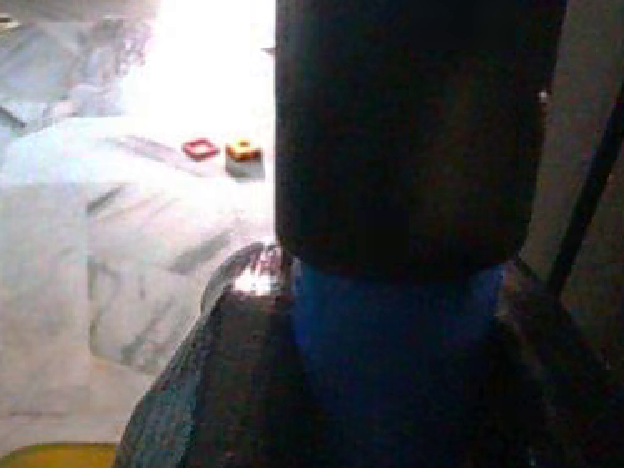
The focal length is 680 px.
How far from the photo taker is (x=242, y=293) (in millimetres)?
72

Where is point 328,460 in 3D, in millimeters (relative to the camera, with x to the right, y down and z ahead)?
(2, 23, 70)

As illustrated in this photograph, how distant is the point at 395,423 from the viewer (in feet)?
0.220

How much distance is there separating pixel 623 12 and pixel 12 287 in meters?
1.095

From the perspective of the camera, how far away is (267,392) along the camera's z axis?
0.199 ft

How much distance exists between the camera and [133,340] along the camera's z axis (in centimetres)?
114.2

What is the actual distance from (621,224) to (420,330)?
0.502 metres

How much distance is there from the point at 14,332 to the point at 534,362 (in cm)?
119.6

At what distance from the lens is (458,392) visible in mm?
67

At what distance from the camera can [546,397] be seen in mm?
61

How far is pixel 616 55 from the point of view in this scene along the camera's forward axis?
450 millimetres

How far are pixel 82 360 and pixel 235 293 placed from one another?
1.106m

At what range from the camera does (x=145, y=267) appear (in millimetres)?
1283

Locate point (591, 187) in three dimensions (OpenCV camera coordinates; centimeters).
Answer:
(20.9, -3.5, 51.1)

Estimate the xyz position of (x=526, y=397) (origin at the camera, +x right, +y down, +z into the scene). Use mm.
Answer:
(20, 15, 63)

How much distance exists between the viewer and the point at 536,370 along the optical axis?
64 mm
